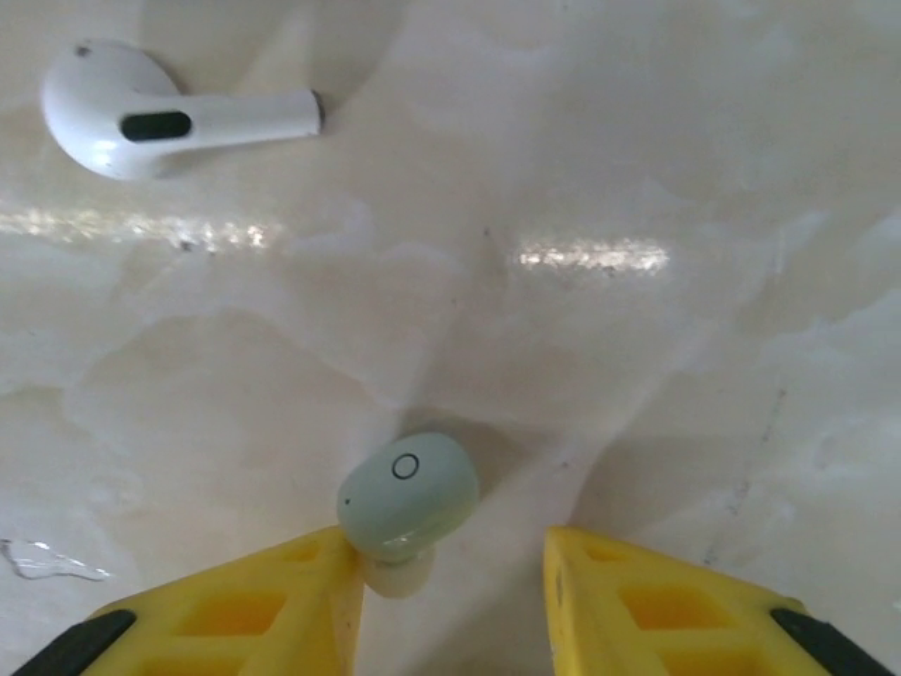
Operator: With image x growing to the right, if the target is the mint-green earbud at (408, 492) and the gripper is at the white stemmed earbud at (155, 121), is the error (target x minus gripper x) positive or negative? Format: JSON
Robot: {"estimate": "positive"}
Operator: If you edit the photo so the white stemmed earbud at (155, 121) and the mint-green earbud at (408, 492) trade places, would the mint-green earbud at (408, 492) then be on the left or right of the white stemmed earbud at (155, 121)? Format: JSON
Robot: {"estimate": "left"}
